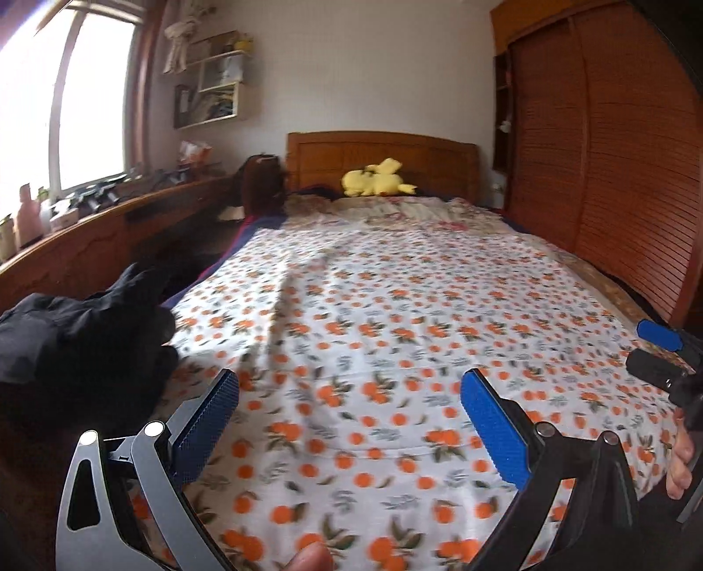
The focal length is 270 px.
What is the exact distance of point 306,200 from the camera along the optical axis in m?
1.63

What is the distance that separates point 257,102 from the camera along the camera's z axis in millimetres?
1659

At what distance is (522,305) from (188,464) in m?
0.75

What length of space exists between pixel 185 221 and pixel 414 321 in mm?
1422

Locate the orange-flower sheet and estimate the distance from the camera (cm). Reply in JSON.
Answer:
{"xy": [396, 316], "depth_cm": 57.5}

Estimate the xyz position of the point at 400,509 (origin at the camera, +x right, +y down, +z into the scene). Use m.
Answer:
(0.053, 0.221, 0.211)

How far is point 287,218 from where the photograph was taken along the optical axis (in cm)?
139.0

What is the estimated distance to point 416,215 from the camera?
60.16 inches

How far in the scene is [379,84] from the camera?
1613 millimetres

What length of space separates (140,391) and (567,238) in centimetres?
166.3

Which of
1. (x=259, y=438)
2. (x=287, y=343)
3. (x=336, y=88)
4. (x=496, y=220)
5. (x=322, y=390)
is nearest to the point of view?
(x=259, y=438)

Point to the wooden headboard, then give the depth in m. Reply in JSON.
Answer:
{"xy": [382, 154], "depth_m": 1.803}

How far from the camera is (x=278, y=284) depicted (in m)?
0.64

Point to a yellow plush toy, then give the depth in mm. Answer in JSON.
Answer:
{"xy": [378, 179], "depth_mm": 1710}

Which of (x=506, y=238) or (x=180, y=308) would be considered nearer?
(x=180, y=308)

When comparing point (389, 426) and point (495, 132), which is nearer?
point (389, 426)

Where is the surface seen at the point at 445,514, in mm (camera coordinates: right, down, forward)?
(99, 228, 199)

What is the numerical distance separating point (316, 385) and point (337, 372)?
0.04 meters

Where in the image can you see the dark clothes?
(79, 347)

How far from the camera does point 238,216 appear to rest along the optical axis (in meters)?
1.56

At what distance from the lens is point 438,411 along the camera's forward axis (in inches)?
13.56
